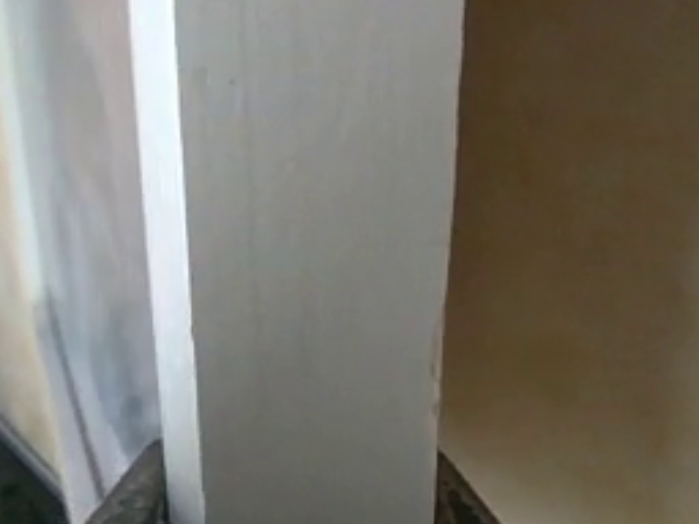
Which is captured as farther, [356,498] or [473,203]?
[473,203]

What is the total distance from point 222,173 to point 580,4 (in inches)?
5.16

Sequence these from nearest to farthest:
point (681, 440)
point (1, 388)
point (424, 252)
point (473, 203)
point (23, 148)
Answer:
point (424, 252) < point (681, 440) < point (473, 203) < point (23, 148) < point (1, 388)

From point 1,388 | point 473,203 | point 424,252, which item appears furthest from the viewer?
point 1,388

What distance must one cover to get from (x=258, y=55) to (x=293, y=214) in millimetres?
12

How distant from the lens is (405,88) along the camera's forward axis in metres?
0.084

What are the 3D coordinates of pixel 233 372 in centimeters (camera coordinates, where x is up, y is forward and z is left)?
(-0.8, 8.9, 0.9)

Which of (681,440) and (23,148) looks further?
(23,148)

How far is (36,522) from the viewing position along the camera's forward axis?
22.18 inches

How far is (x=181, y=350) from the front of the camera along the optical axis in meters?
0.091

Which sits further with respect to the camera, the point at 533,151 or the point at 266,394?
the point at 533,151

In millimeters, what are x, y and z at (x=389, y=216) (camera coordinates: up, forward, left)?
(3, 88, -3)

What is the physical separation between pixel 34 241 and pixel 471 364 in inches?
11.13

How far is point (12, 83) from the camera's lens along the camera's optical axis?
0.455 m

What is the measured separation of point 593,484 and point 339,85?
0.164m

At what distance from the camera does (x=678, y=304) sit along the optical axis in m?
0.198

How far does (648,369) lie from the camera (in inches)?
8.20

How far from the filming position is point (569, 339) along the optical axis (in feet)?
0.734

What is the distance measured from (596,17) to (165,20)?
0.431 ft

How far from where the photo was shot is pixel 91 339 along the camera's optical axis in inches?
17.99

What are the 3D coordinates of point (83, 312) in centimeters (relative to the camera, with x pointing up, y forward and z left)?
(-2.0, 45.6, 10.3)

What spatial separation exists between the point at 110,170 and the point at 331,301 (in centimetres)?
31.5

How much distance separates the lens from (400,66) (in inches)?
3.27
